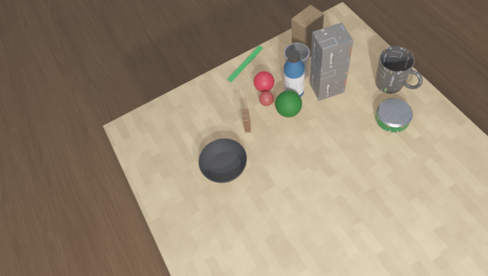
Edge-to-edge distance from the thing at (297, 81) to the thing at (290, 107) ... 0.5 centimeters
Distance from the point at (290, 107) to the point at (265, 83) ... 10.8 centimeters
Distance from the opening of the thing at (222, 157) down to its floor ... 3.5 centimeters
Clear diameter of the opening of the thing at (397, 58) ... 7.9 centimeters
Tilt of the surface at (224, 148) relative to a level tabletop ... 55 degrees
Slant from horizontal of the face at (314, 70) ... 90 degrees
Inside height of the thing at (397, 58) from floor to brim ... 9.3 centimeters
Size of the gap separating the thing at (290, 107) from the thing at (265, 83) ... 4.0 centimeters
